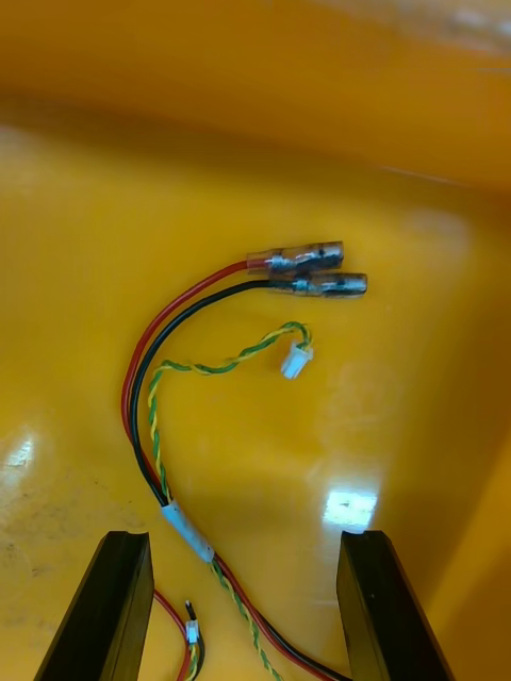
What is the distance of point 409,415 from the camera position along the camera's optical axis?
0.117m

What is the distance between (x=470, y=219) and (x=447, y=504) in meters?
0.085

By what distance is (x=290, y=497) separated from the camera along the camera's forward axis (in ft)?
0.409

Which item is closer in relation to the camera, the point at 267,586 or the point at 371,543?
the point at 371,543

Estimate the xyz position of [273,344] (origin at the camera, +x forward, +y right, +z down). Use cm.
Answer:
(10.7, 0.7, 0.1)

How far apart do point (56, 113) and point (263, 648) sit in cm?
17.2

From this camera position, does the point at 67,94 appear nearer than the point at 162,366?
Yes

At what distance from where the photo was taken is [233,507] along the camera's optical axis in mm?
125

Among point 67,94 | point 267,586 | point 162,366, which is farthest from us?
point 267,586

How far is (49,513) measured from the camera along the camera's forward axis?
12.2cm

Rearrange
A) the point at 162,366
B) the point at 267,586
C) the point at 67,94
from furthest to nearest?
the point at 267,586, the point at 162,366, the point at 67,94

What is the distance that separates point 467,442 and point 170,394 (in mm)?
86

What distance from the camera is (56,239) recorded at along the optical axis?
0.314 ft

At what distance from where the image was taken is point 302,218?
0.318ft

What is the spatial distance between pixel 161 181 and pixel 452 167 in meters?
0.064

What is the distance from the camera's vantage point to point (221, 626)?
0.465 feet

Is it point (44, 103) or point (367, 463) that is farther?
point (367, 463)

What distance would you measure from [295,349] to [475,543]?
0.284 feet

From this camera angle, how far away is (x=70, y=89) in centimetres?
8.3

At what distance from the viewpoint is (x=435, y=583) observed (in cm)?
13.9

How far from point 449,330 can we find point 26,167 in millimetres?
108

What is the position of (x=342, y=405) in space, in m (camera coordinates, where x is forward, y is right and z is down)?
(0.115, 0.026, 0.018)

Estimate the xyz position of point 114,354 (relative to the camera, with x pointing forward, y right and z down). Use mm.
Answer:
(106, -33, 4)
